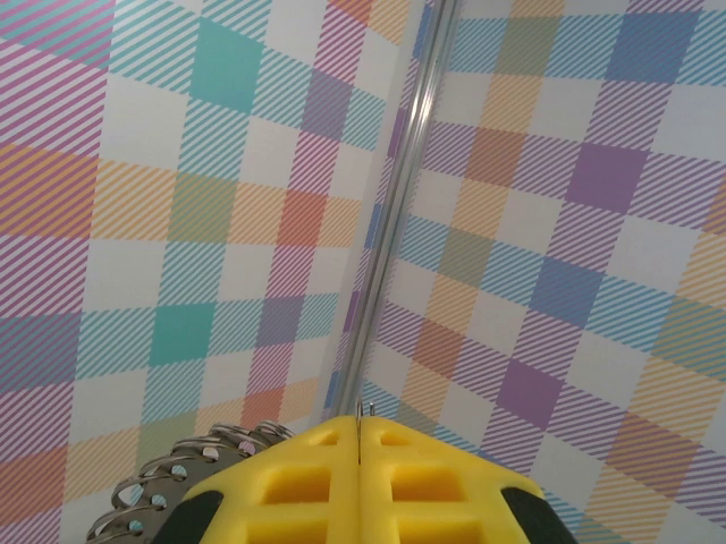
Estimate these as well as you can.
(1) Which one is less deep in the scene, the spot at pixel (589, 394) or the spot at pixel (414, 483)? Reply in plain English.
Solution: Pretty sure it's the spot at pixel (414, 483).
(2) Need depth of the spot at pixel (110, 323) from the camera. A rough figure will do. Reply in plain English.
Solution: About 21 inches from the camera.
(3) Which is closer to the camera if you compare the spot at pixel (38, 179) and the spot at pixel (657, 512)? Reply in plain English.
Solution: Looks like the spot at pixel (38, 179).
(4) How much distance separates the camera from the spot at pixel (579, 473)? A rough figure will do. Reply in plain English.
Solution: Maybe 26 inches.
